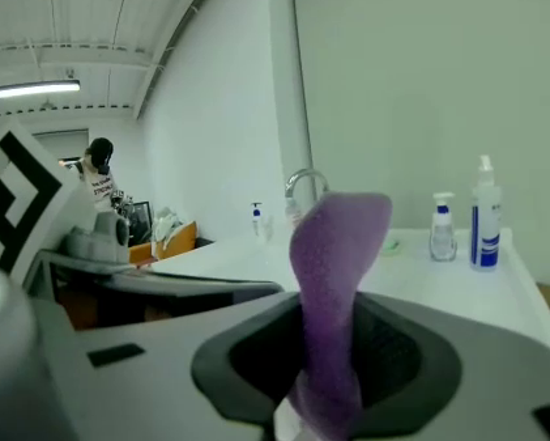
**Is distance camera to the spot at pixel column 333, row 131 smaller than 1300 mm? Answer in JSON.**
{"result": true}

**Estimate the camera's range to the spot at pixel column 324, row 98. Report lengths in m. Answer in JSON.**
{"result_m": 0.758}

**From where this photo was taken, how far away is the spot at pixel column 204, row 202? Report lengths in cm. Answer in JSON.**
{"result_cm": 144.8}

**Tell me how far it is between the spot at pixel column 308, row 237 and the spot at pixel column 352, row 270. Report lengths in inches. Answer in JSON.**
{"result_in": 1.1}

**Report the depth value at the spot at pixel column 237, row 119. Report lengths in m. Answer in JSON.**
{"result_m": 0.970}

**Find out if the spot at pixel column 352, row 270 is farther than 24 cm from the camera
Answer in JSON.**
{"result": false}

